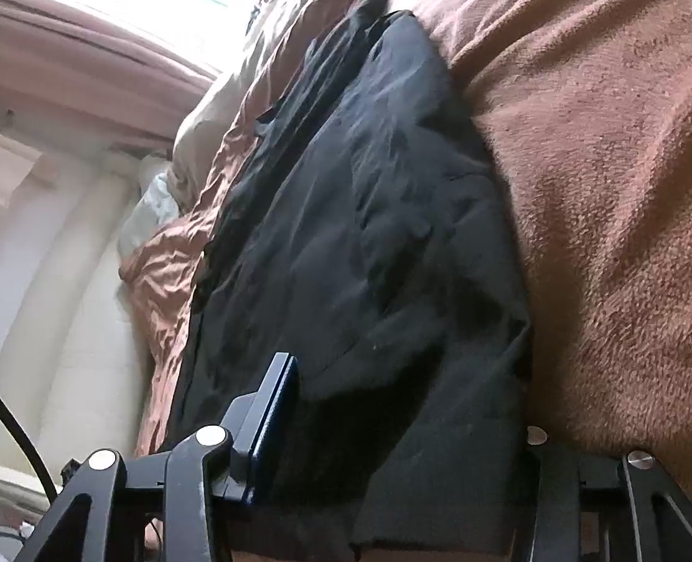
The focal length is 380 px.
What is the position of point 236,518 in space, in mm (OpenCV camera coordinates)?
(-24, 50, 70)

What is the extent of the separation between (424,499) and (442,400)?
2.7cm

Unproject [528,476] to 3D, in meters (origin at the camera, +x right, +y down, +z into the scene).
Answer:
(0.039, 0.043, 0.070)

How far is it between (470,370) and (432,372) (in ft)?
0.043

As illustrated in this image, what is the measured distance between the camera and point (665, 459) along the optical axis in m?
0.059

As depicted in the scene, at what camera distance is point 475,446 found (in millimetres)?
80

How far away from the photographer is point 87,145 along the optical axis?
153.1 cm

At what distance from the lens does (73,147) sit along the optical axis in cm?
150.2

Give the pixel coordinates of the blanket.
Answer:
(684, 155)

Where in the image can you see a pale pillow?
[205, 117]

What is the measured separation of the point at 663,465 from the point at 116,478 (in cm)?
12.0

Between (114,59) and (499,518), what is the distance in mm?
1818

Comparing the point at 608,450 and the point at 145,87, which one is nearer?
the point at 608,450

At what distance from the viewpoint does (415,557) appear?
7.8 centimetres

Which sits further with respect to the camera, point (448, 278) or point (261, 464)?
point (448, 278)

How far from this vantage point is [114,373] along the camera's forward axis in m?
1.186

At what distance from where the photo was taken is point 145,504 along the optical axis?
0.068m

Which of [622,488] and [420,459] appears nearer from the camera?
[622,488]

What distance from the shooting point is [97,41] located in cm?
115.1
